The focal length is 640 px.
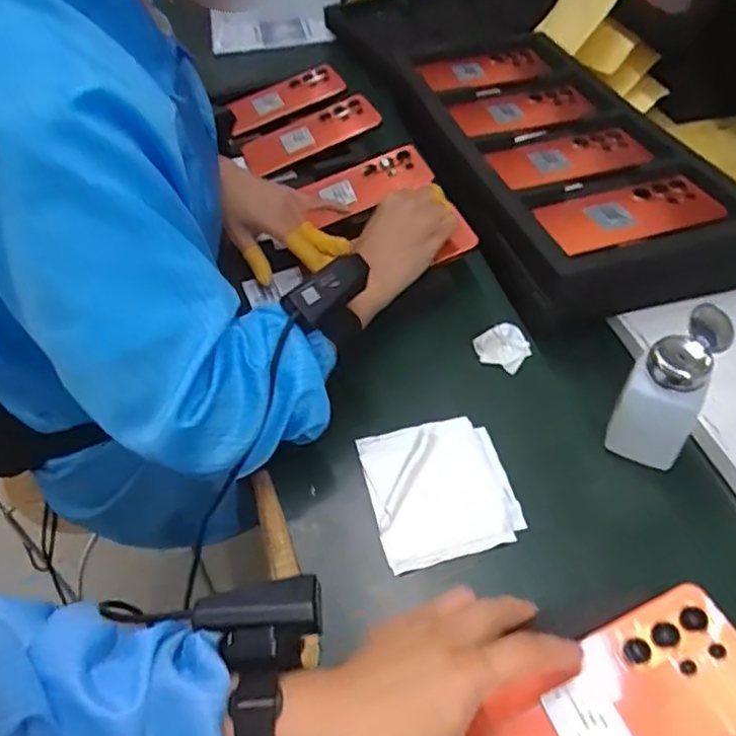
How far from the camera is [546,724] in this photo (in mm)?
363

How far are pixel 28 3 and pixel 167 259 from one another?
14.7cm

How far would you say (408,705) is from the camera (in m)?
0.314

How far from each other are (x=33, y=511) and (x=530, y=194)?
0.659m

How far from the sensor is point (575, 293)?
54.0 cm

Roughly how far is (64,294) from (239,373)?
11.8cm

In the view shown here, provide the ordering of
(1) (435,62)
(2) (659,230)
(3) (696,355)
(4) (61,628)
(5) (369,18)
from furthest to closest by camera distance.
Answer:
(5) (369,18)
(1) (435,62)
(2) (659,230)
(3) (696,355)
(4) (61,628)

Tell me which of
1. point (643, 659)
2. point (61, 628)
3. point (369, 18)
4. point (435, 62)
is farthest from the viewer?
point (369, 18)

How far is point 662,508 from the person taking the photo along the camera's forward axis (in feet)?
1.559

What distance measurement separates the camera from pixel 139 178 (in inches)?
14.35

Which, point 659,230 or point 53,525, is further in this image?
point 53,525

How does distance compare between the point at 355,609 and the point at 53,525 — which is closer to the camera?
the point at 355,609

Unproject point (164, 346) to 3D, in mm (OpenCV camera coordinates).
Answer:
(-127, -14, 397)

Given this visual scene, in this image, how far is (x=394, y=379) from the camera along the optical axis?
53.7cm

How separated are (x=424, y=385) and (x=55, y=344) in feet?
0.939

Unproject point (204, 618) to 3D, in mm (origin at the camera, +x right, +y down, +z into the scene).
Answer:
(-89, 136, 344)

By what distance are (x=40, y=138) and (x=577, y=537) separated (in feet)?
1.469

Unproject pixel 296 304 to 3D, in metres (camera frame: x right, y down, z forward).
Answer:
(-0.051, -0.045, 0.455)

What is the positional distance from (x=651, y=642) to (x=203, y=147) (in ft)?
1.418

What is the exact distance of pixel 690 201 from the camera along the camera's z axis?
57.3cm

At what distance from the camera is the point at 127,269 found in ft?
1.228

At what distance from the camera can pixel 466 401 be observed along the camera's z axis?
1.802 feet

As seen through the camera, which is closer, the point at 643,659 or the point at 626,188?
the point at 643,659
